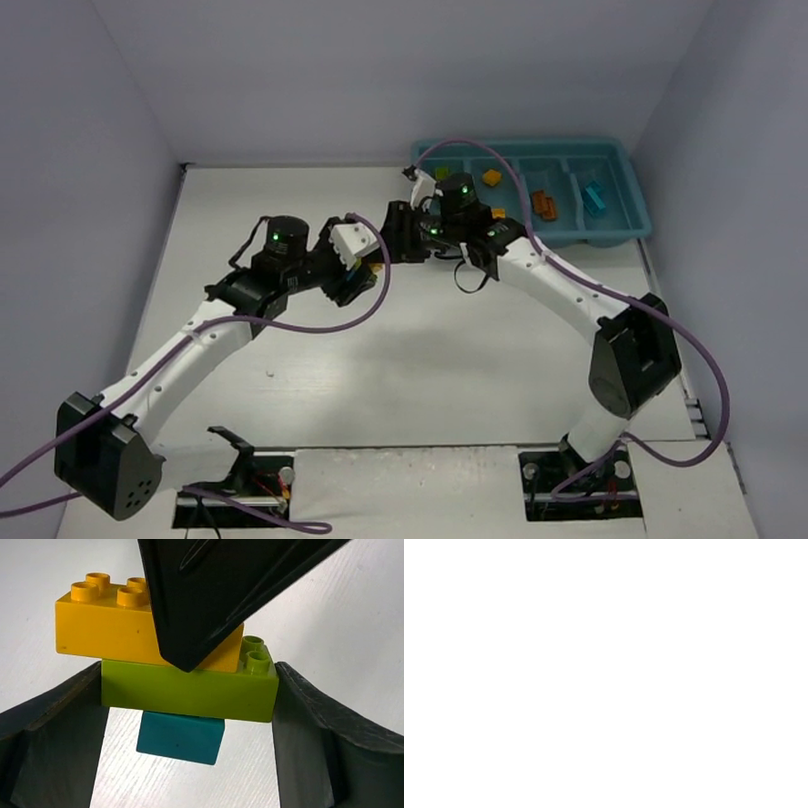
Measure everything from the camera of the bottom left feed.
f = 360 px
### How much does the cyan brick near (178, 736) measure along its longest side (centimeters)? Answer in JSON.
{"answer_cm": 3.1}

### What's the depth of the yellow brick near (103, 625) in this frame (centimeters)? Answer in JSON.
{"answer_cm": 12.1}

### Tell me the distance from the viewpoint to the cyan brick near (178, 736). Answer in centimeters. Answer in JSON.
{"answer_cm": 13.5}

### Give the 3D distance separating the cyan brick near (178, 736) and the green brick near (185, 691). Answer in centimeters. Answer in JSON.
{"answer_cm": 2.0}

